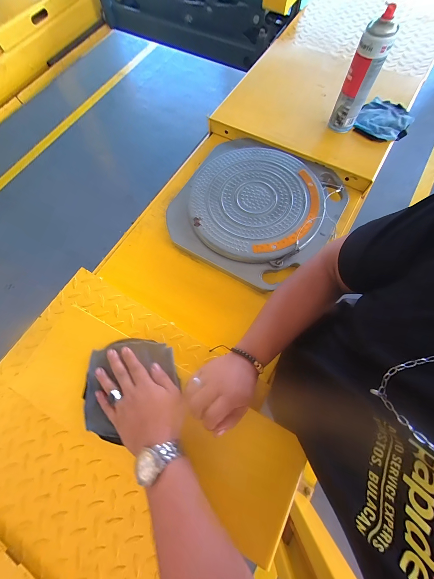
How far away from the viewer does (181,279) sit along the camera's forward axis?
0.56m

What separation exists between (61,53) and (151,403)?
1.66 metres

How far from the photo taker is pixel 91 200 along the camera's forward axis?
220.2cm

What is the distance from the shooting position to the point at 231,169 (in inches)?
23.24

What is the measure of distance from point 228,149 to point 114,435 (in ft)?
2.27

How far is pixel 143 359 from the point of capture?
38.6 cm

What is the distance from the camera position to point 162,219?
61.1cm

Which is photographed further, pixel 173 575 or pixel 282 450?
pixel 282 450

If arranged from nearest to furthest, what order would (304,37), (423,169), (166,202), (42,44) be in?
(166,202) < (304,37) < (42,44) < (423,169)

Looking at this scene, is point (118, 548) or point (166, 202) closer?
point (118, 548)

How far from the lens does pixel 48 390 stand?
0.40 m

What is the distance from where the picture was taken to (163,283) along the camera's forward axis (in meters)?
0.56

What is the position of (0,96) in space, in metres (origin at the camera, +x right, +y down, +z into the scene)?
(-0.893, -0.799, 0.933)

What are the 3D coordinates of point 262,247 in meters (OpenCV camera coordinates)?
(0.105, -0.096, 0.517)

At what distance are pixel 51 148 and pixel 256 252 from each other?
237.6cm

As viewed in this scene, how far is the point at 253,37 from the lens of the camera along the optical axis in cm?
84.9

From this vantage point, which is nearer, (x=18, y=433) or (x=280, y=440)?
(x=280, y=440)

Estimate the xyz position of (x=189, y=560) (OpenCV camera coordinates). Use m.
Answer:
(-0.030, 0.300, 0.250)

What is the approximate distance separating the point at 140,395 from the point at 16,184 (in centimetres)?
253.0

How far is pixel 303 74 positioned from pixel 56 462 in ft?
3.90

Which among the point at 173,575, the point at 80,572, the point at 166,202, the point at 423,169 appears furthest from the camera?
the point at 423,169

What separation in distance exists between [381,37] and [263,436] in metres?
0.76

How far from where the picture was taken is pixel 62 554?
35.6cm
